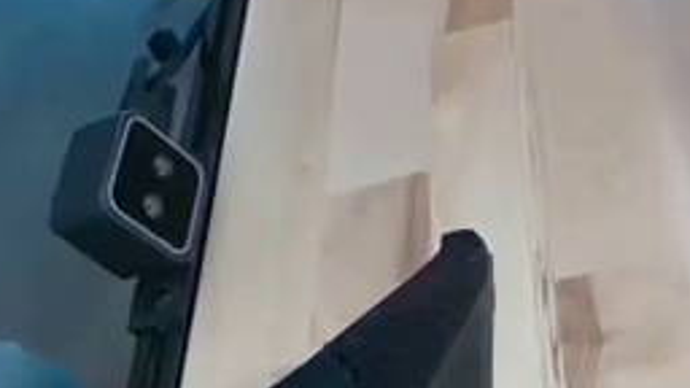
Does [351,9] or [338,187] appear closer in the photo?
[338,187]

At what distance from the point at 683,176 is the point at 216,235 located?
0.184 meters

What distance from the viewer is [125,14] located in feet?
6.712

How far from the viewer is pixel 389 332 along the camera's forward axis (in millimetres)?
78

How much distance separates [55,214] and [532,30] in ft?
0.624

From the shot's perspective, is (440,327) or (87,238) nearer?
(440,327)

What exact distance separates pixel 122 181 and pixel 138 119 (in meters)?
0.027

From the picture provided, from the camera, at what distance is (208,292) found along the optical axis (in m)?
0.353

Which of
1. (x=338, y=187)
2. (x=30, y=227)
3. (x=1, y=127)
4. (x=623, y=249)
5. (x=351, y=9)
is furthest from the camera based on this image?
(x=1, y=127)

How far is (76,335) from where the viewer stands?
156.6cm

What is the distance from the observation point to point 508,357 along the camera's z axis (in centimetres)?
28.2

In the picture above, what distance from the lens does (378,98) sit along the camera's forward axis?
0.369 meters

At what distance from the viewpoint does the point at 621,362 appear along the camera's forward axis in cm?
26.2

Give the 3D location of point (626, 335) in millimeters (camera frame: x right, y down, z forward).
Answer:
(88, 45, 266)

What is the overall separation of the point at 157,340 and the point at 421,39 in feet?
0.521

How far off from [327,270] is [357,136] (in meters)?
0.061

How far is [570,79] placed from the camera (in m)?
0.329

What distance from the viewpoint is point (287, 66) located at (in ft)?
1.327

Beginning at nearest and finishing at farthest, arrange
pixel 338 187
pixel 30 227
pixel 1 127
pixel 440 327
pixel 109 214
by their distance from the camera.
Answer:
pixel 440 327 → pixel 109 214 → pixel 338 187 → pixel 30 227 → pixel 1 127

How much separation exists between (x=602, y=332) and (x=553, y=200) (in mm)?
54

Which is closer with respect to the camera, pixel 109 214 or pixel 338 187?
pixel 109 214

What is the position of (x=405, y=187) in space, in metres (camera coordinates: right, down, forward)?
(0.024, -0.003, 0.337)

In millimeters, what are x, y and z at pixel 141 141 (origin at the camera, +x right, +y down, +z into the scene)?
(-73, -20, 346)
